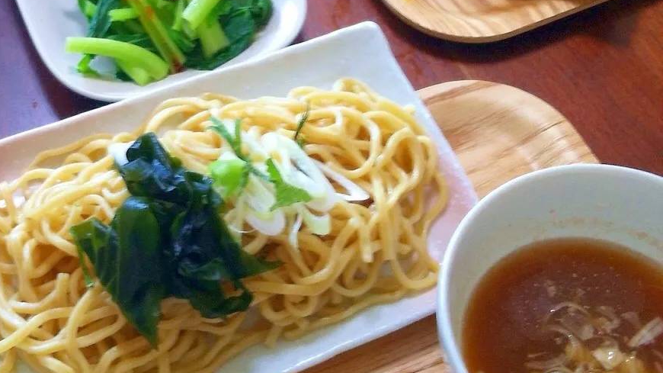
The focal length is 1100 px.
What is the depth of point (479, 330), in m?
0.385
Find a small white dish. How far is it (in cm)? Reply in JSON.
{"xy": [60, 1], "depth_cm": 54.7}
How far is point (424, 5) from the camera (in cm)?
54.4
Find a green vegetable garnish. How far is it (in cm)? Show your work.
Location: (166, 242)
Opposite edges: (119, 166), (216, 317)
Size in the image = √((216 - 119)² + (317 - 166)²) = 179 px
Real size ≈ 7.0 cm
Depth = focal length · real size / size in the image = 1100 · 7.0 / 179 = 43.0 cm
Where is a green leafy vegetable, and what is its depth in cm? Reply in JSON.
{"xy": [165, 1], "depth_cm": 54.5}
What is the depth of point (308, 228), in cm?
44.8
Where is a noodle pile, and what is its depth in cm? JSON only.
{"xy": [193, 342], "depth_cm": 43.7}
